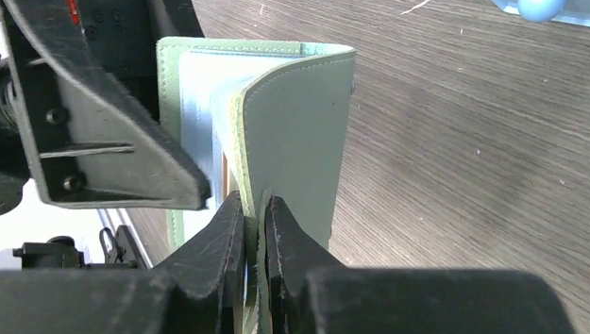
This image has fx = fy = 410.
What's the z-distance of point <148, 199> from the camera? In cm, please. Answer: 15.5 centimeters
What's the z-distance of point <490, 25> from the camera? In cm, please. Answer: 24.9 centimeters
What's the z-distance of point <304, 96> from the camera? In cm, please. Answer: 13.5 centimeters
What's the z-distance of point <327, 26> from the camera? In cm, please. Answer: 34.7 centimeters
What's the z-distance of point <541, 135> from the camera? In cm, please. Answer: 22.2 centimeters
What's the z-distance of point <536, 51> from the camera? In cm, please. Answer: 22.9 centimeters
